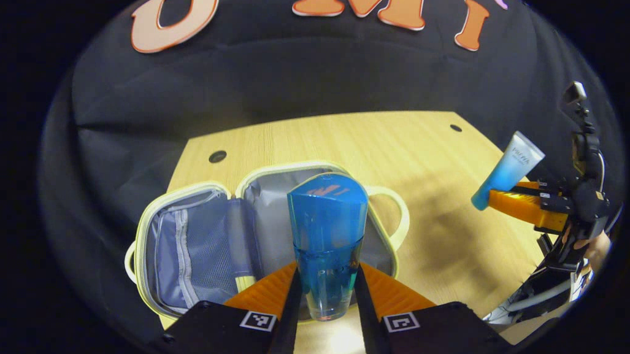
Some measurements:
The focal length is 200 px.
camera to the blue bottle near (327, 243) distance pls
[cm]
9.1 cm
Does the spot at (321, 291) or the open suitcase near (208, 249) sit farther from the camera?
the open suitcase near (208, 249)
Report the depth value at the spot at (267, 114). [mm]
609 mm
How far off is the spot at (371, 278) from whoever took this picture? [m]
0.108 m
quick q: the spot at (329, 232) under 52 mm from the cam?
no
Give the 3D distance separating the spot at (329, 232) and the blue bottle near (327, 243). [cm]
0.8 cm
